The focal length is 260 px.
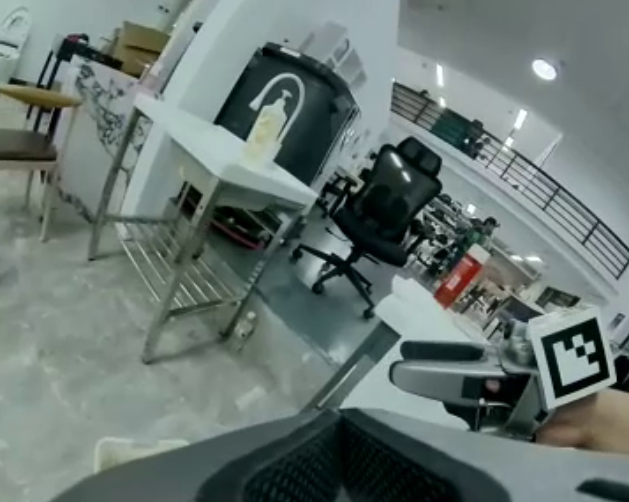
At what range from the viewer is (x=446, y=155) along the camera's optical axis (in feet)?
19.087

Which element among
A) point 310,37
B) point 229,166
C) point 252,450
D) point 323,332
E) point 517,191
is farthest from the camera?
point 517,191

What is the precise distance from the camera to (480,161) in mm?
5647

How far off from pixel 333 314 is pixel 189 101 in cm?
133.5

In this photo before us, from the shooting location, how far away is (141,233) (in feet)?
4.845

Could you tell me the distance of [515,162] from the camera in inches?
202.33

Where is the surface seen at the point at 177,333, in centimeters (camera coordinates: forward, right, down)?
(109.4, -61.9, 35.9)

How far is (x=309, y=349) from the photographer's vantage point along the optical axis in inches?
41.58

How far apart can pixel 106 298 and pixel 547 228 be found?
284.24 inches

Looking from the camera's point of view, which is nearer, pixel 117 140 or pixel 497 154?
pixel 117 140

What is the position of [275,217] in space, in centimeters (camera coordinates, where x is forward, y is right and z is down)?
(112.8, -16.4, -14.3)

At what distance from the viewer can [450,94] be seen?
588.1 cm

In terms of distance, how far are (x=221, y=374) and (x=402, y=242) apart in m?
1.504

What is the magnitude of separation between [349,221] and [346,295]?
1.654ft

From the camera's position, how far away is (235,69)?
1.271 meters

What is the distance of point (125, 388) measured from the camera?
2.456 feet

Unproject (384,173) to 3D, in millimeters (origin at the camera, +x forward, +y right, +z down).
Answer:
(1810, 487, -551)

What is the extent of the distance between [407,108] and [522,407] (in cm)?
763.9

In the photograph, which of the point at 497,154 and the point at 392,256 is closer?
the point at 392,256

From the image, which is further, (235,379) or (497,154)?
(497,154)

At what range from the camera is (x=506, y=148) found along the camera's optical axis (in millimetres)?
5331

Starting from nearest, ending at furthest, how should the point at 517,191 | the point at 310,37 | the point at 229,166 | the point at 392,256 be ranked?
the point at 229,166, the point at 392,256, the point at 310,37, the point at 517,191

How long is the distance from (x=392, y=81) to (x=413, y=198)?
3414 mm
